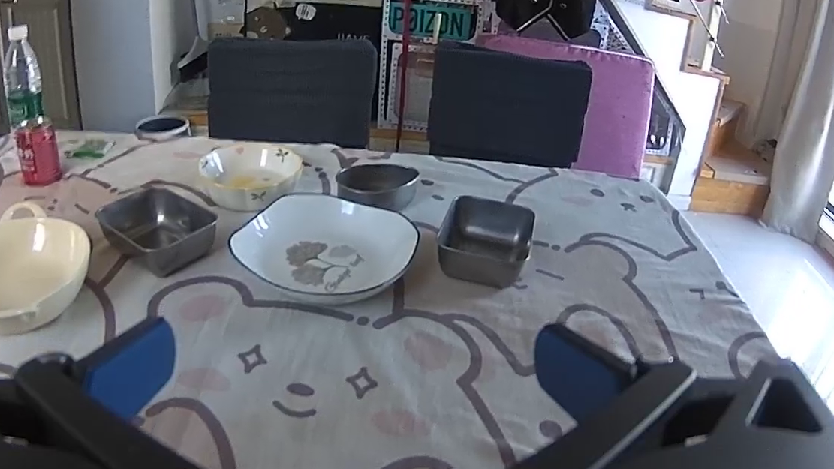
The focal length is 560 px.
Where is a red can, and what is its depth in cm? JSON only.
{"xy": [37, 154], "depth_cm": 73.0}
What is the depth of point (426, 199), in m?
0.779
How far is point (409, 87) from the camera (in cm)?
234.0
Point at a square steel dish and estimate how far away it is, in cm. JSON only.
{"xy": [157, 229], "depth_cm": 66.7}
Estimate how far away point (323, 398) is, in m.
0.450
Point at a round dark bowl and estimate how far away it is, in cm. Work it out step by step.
Pixel: (377, 184)
Edges: (337, 174), (414, 192)
Span in pixels = √((414 − 337)² + (192 − 174)²) = 79 px
True span ≈ 10.5 cm
Distance = focal length × true span ÷ span in pixels = 560 × 10.5 ÷ 79 = 74.4 cm
